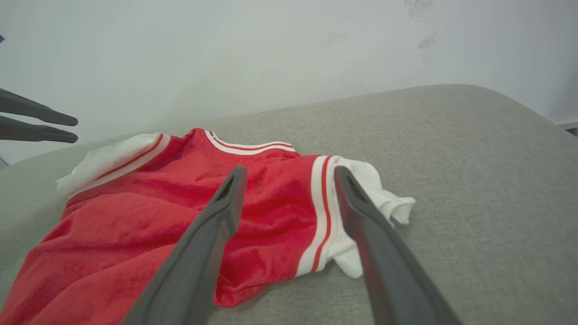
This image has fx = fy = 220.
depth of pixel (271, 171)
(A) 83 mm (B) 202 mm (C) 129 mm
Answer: (B) 202 mm
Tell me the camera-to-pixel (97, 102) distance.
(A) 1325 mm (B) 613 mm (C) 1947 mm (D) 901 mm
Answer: (B) 613 mm
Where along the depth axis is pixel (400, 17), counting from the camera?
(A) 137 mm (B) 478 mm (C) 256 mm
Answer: (B) 478 mm
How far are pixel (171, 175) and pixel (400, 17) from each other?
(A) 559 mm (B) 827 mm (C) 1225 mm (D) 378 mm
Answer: (A) 559 mm
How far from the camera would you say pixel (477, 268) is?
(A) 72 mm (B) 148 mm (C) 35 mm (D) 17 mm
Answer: (B) 148 mm
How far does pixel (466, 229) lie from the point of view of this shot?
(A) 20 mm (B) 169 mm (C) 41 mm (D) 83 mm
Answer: (B) 169 mm
